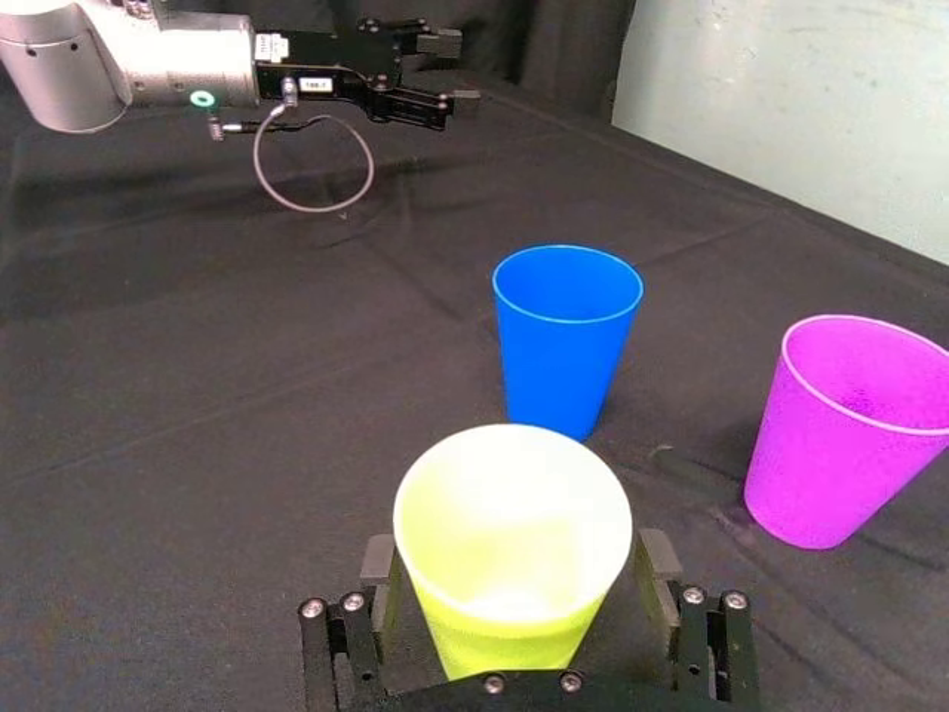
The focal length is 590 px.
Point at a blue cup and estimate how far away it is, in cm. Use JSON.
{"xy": [567, 334], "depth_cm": 23.1}
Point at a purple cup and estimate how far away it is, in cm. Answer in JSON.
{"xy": [845, 430], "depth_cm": 19.3}
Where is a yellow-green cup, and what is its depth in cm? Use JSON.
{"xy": [512, 551], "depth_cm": 18.5}
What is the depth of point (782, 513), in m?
0.237
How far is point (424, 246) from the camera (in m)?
0.446
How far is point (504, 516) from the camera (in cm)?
18.1
